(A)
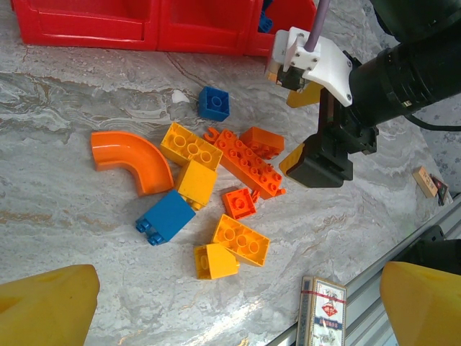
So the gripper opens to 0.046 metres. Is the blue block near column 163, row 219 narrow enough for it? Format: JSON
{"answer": true}
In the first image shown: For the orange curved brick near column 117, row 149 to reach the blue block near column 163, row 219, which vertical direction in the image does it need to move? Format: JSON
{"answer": "down"}
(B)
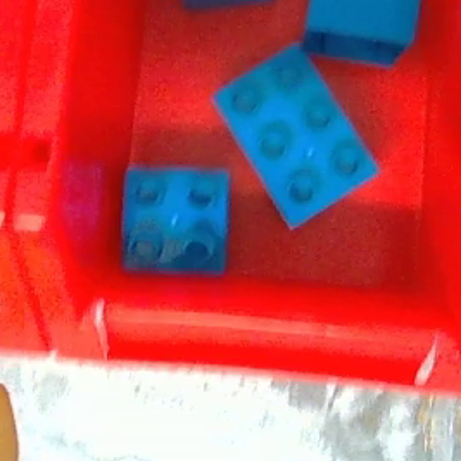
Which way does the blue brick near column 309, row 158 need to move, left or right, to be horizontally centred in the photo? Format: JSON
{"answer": "left"}
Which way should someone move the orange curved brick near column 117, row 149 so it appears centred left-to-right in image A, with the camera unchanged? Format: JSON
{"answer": "right"}
